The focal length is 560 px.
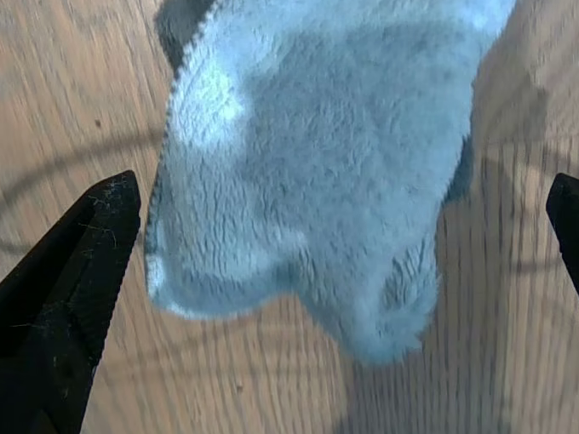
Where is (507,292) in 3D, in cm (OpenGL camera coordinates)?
(9.4, -3.3, -23.8)

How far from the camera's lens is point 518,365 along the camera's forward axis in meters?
0.257

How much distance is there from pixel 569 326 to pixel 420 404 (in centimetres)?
7.9

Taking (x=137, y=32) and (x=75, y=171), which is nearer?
(x=137, y=32)

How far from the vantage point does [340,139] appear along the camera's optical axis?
114 millimetres

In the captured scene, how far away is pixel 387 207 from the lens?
110 mm

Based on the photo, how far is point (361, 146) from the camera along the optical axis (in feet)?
0.369

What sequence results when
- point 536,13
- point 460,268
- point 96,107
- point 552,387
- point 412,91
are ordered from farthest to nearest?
point 552,387 > point 460,268 > point 96,107 > point 536,13 > point 412,91

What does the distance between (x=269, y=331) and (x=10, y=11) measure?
165 millimetres

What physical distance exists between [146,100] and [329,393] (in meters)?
0.162

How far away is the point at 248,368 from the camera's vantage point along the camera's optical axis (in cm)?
26.8

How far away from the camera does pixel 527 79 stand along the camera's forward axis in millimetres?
195

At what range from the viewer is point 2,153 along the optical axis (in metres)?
0.223

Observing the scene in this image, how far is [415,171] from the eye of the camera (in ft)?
0.362

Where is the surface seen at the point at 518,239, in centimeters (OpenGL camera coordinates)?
(9.3, -0.9, -22.5)

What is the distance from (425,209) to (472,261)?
133 millimetres

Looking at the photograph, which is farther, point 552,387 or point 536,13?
point 552,387
